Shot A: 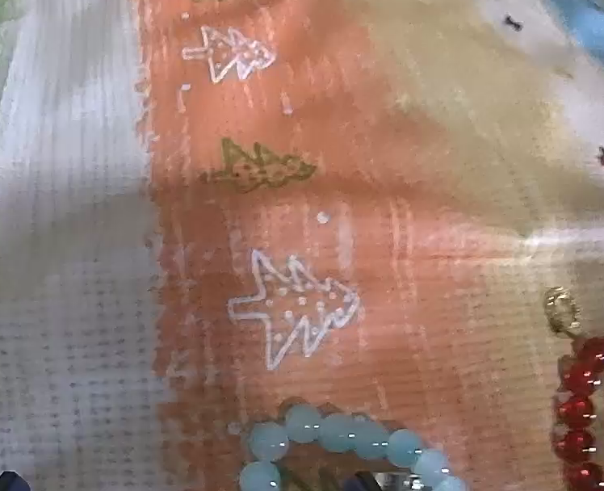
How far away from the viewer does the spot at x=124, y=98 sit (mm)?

Depth: 195 mm.

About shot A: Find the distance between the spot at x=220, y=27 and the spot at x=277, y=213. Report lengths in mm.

They're about 123 mm apart.

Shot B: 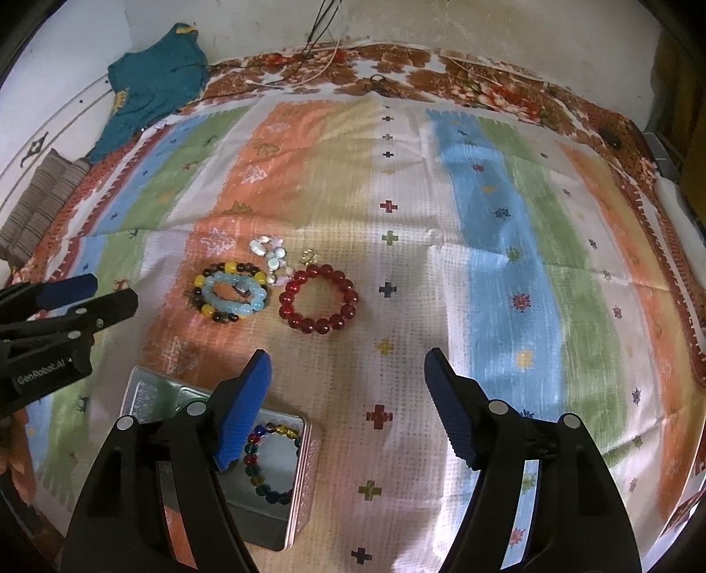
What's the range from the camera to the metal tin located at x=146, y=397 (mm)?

It's 156 mm away.

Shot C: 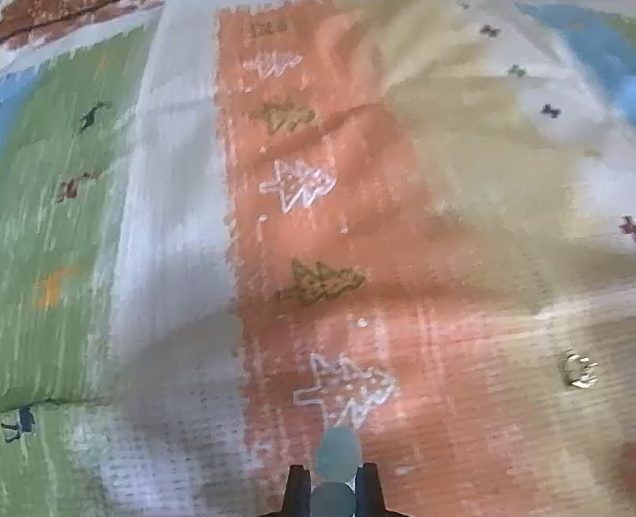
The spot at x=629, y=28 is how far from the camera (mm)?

The spot at x=629, y=28 sits about 450 mm away.

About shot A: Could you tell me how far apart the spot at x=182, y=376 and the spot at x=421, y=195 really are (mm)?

The distance is about 112 mm.

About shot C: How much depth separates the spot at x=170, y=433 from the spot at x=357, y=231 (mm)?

About 76 mm further away.

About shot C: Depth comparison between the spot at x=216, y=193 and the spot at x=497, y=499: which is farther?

That's the spot at x=216, y=193.

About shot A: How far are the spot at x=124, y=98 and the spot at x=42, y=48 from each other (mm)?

Approximately 61 mm.

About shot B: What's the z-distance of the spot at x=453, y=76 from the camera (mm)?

The depth is 532 mm.

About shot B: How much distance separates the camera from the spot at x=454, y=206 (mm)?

The camera is 302 mm from the spot at x=454, y=206.

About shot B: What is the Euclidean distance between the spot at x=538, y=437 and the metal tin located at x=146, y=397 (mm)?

About 245 mm.

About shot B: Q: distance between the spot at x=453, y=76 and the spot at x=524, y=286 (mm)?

About 649 mm apart.

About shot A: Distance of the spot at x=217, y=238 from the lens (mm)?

Somewhere near 153 mm.

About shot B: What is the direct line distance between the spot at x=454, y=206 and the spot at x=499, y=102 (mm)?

roughly 509 mm

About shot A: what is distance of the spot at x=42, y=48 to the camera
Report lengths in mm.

Close to 205 mm.

